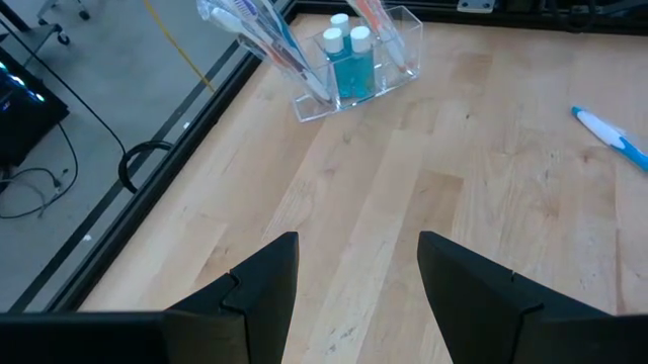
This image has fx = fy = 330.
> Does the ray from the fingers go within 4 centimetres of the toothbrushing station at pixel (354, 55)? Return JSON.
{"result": false}
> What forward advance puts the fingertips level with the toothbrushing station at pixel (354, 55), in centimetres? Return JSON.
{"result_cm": 32.7}
